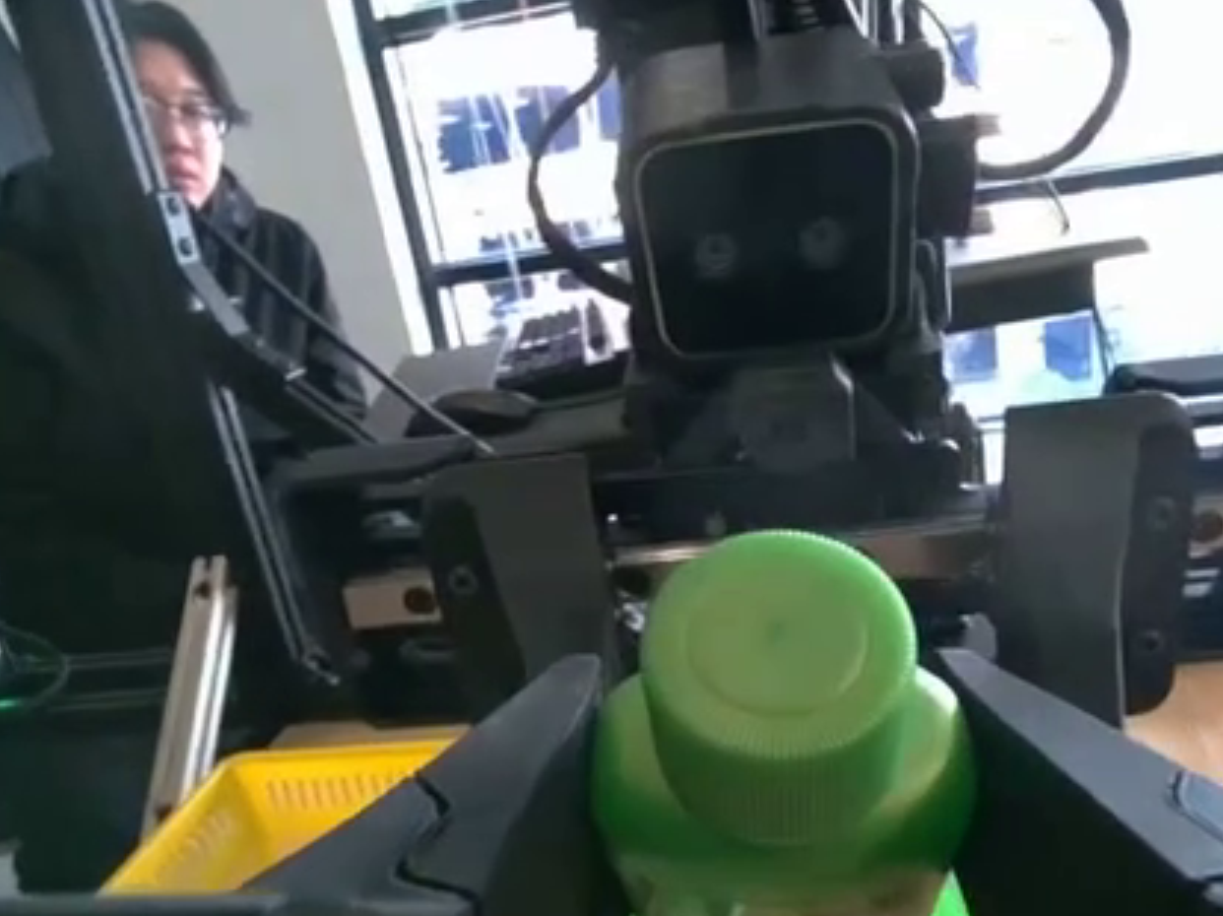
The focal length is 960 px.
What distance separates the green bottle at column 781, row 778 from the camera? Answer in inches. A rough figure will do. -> 3 in
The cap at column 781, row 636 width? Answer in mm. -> 20 mm
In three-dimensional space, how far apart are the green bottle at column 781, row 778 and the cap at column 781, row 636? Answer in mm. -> 11 mm
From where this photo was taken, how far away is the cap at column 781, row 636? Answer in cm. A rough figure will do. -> 7 cm
